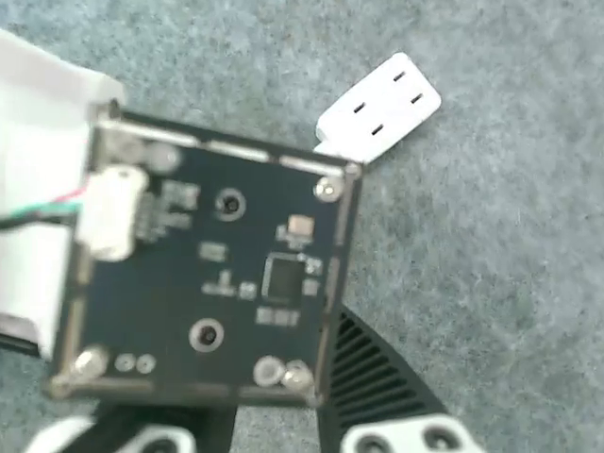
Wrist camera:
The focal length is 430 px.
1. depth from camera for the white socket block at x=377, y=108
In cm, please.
18.9 cm
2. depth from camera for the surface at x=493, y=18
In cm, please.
21.3 cm
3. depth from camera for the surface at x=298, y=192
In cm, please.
6.9 cm
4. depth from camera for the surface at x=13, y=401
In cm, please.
18.7 cm
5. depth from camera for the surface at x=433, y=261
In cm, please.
20.2 cm
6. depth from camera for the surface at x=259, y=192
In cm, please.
6.7 cm
